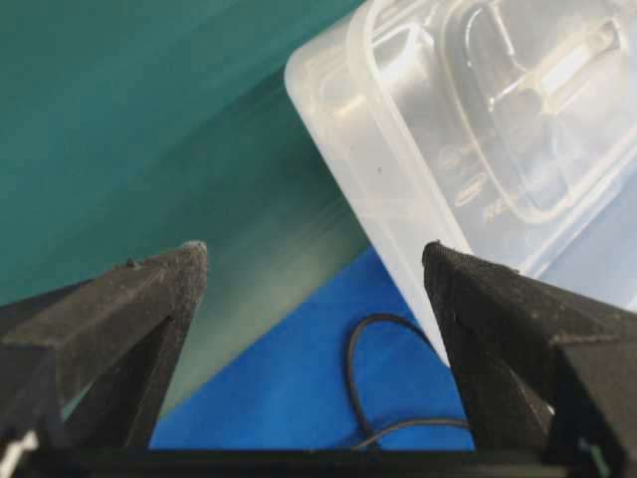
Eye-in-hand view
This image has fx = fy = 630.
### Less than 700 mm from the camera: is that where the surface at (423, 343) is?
Yes

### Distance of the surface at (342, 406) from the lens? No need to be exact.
Roughly 342 mm

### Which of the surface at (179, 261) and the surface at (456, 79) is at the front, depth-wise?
The surface at (179, 261)

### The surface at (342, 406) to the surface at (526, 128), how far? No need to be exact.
Roughly 200 mm

